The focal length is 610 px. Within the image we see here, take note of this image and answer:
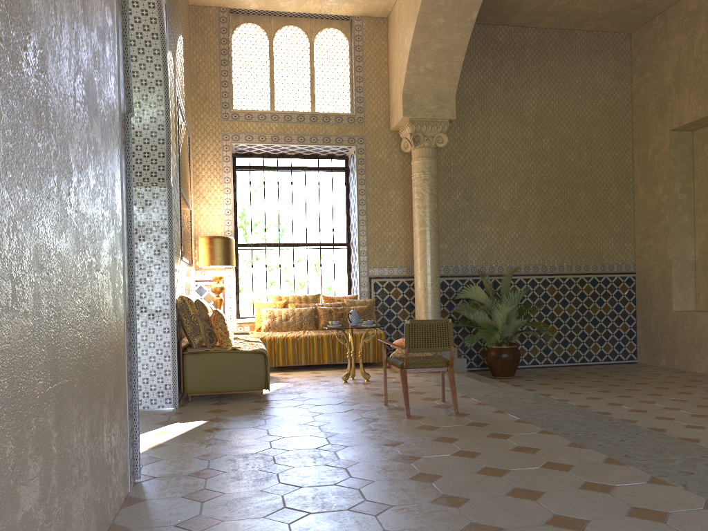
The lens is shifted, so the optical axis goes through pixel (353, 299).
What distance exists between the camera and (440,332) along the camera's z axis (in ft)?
25.7

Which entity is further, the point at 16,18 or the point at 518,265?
the point at 518,265

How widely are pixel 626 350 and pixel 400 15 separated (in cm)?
975

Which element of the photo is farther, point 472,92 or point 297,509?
point 472,92

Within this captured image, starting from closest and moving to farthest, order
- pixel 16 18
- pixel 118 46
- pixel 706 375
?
pixel 16 18 → pixel 118 46 → pixel 706 375

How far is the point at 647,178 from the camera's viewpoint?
1499cm

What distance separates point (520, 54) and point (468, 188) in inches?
140

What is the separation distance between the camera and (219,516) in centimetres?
431

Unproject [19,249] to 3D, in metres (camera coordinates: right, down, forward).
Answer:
(-1.39, -0.21, 2.55)

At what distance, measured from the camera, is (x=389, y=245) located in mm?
14317

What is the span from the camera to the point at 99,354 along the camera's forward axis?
3.96 meters

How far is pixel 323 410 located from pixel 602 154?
1099cm

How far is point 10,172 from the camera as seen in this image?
2.46m

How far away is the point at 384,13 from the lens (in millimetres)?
14055

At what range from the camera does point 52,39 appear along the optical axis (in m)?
3.09

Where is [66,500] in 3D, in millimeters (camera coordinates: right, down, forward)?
(-1472, 1025, 3129)

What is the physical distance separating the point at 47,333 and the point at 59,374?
276mm

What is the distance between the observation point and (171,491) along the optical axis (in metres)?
4.90

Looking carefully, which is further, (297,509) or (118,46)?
(118,46)

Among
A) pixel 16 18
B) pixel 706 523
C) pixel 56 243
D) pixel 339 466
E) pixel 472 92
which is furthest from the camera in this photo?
pixel 472 92

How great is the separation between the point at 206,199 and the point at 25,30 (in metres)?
11.0

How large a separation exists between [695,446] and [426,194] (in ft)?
26.9

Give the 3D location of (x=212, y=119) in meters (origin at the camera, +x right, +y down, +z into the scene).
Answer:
(-3.13, -3.99, 13.55)
